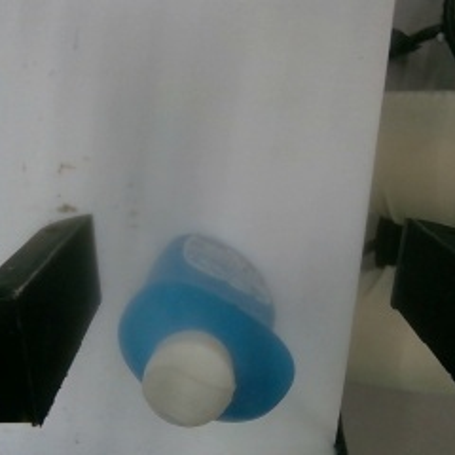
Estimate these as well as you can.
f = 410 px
The white cap @ 188,378 has a width of 0.032 m.
A string stretched from the bottle @ 209,359 to the white cap @ 188,378 would measure 0.010 m.
The white cap @ 188,378 has a depth from the camera of 0.140 m.
